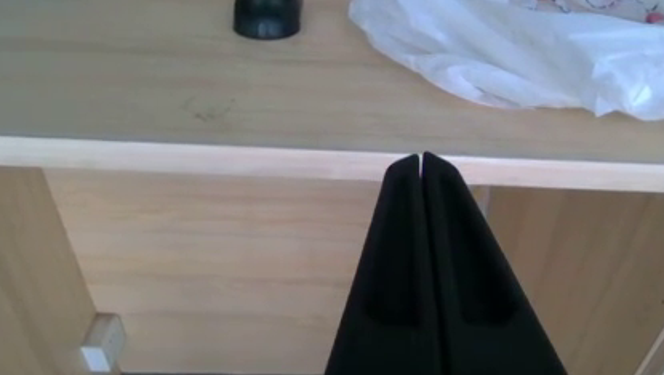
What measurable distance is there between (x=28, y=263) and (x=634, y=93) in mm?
886

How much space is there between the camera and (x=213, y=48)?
1.237 feet

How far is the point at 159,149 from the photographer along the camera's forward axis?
10.79 inches

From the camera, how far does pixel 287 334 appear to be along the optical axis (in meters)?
1.097

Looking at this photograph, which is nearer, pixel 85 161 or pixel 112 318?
pixel 85 161

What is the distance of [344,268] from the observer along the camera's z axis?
977 mm

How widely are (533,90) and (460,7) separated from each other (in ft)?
0.218

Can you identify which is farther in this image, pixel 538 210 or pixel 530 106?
pixel 538 210

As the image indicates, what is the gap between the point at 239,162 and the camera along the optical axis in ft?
0.895

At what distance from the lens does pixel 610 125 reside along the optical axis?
0.287 meters

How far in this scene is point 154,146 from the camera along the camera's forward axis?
274 millimetres

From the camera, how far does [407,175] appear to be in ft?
0.329

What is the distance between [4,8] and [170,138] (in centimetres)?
25.5

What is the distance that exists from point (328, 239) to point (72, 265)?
0.465 m

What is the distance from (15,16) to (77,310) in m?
0.727

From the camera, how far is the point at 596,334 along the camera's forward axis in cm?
46.8

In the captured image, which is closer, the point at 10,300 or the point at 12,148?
the point at 12,148

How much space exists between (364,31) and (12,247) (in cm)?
68.8

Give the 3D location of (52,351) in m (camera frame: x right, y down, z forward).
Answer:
(-0.477, 0.281, 0.935)

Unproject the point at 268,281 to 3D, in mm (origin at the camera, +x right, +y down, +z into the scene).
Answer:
(-122, 179, 1008)

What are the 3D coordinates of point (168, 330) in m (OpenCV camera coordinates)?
(-0.337, 0.297, 1.111)

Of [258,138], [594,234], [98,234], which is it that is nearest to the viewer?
[258,138]

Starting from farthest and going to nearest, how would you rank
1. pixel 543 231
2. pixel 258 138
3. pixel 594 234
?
pixel 543 231 → pixel 594 234 → pixel 258 138
